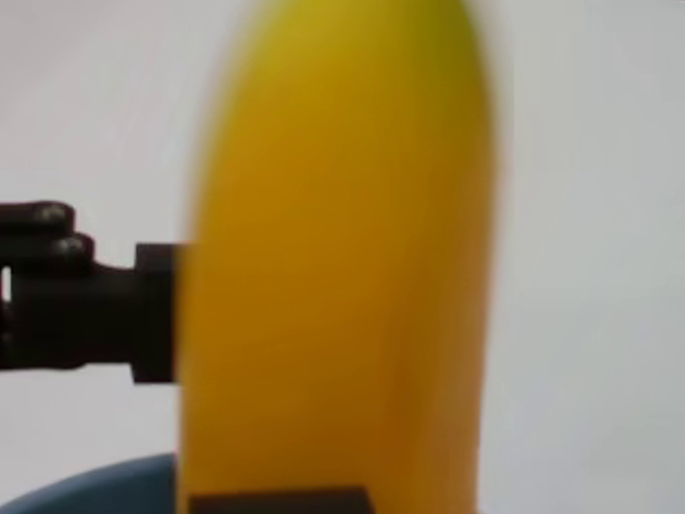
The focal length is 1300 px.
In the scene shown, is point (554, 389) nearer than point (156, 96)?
Yes

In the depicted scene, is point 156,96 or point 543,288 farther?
point 156,96

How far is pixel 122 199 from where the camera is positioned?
50.3 centimetres

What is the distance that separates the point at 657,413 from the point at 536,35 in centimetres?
19.5

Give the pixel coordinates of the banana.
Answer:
[336,188]

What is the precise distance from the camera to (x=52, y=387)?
0.437 metres

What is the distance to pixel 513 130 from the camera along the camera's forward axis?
1.532 ft

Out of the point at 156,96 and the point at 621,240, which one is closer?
the point at 621,240

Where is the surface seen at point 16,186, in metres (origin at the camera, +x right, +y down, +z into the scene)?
(-0.130, -0.028, 0.529)

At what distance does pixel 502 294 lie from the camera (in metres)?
0.409

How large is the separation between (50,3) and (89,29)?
40 mm

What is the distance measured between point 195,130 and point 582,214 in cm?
17.2

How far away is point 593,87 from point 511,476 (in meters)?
0.173

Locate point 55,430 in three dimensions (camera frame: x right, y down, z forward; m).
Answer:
(-0.092, 0.056, 0.422)

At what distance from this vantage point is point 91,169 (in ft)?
1.716

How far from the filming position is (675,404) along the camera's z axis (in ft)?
1.179

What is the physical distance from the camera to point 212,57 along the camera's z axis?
560 millimetres

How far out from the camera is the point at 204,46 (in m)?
0.567
